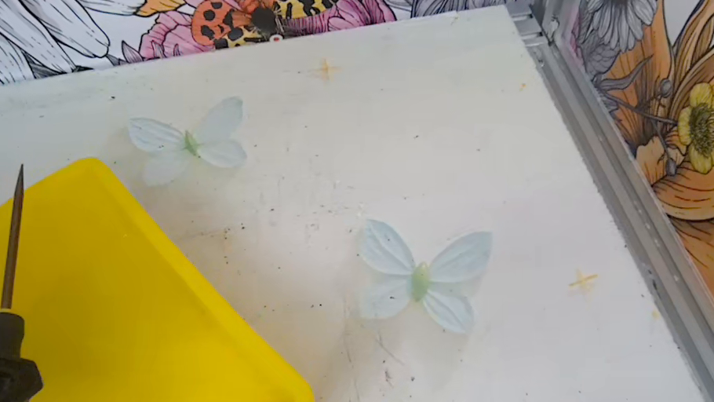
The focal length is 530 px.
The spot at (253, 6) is 0.02 m above the work surface.
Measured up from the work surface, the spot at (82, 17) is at 0.03 m.
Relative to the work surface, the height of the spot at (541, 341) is 0.00 m.
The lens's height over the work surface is 0.35 m.
